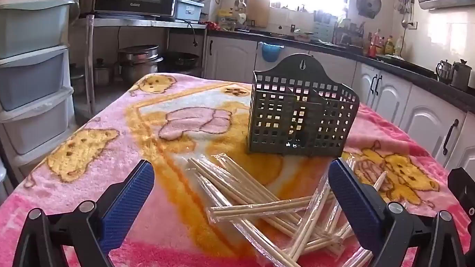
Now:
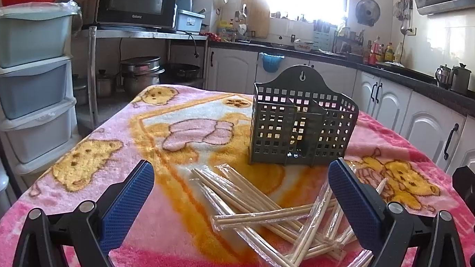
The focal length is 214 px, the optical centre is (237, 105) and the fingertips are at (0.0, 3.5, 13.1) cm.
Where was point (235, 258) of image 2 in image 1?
[232, 251]
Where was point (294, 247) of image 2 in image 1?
[293, 241]
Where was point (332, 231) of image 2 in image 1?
[331, 224]
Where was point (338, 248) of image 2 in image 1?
[337, 242]
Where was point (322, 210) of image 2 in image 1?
[321, 203]
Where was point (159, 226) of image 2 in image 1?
[154, 218]
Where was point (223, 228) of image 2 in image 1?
[219, 220]
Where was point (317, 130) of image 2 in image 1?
[316, 120]
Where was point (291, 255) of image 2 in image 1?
[289, 249]
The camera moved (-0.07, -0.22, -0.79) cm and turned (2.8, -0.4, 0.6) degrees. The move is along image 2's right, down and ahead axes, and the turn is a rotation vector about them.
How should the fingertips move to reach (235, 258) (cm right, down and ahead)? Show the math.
In image 1: (232, 251)
Lens distortion: too large to triangulate
Depth by eye ≈ 16.7 cm
Right of the camera ≈ -0.2 cm
Down from the camera ≈ 14.7 cm
Offset = (right, down, depth) - fingertips = (-0.2, 14.7, 16.7) - (0.0, 3.5, 13.1) = (-0.2, 11.2, 3.6) cm
Would closing now pinch that exact spot? no
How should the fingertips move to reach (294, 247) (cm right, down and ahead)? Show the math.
In image 1: (293, 241)
Lens distortion: too large to triangulate
Depth by eye ≈ 17.0 cm
Right of the camera ≈ 5.6 cm
Down from the camera ≈ 13.9 cm
Offset = (right, down, depth) - fingertips = (5.6, 13.9, 17.0) - (0.0, 3.5, 13.1) = (5.6, 10.4, 3.9) cm
Would closing now pinch that exact spot? no
